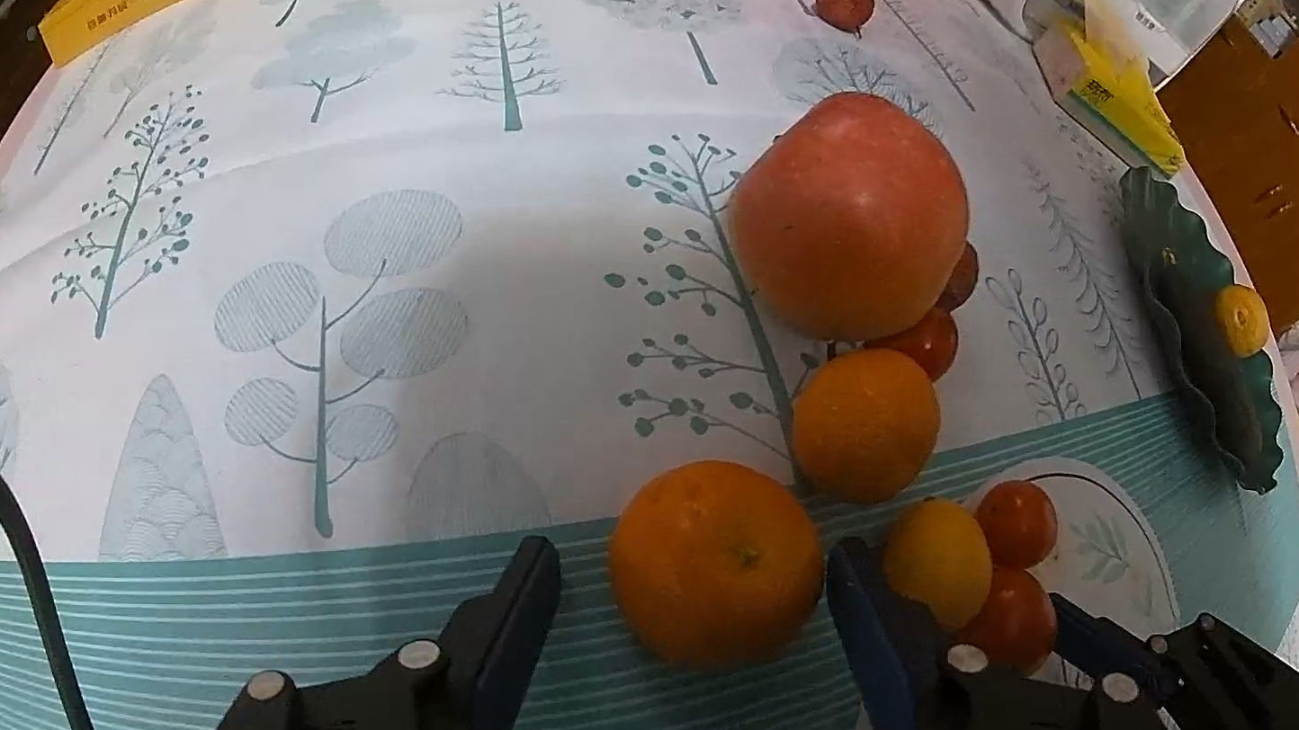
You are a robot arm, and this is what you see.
Set the gripper width for the orange at pixel (716, 560): how wide is it?
4.3 cm
Between the orange at pixel (716, 560) and the dark fruit at pixel (846, 4), which is nearer the lens?
the orange
